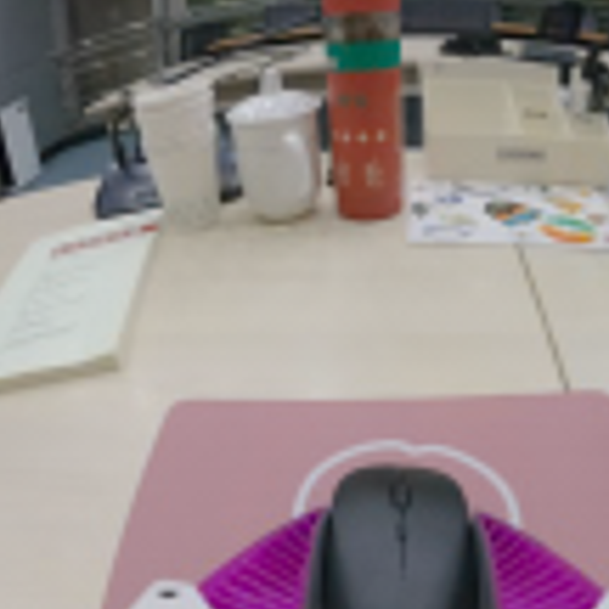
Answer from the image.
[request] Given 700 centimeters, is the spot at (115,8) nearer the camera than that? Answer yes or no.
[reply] Yes.
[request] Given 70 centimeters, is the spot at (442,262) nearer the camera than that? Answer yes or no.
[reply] Yes.
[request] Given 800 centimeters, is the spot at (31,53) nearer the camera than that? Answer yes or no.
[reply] Yes.
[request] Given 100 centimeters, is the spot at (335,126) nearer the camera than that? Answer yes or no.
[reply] Yes.
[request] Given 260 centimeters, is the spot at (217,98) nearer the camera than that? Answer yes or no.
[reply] Yes.
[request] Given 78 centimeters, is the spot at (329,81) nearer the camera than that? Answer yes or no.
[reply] Yes.
